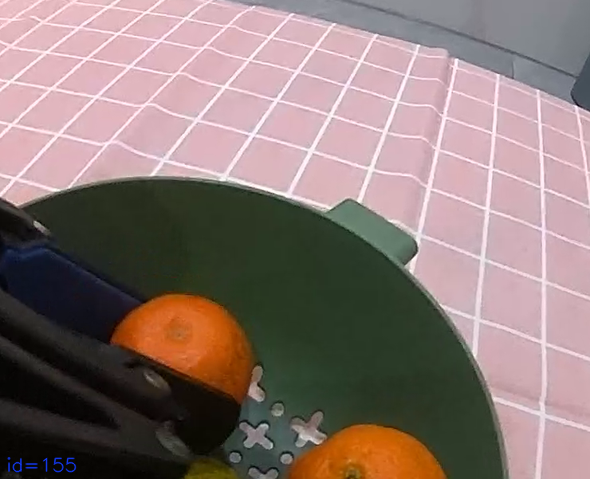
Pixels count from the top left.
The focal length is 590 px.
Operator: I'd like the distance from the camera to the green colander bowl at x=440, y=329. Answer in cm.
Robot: 17.6
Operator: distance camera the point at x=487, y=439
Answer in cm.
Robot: 15.1
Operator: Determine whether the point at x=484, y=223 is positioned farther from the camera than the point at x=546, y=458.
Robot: yes
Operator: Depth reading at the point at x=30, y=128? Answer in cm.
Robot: 34.8
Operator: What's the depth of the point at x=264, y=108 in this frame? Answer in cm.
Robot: 38.9
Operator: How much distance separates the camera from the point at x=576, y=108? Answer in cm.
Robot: 47.8
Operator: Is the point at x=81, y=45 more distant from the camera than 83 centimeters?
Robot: no
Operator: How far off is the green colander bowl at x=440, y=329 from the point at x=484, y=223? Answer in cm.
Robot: 18.0
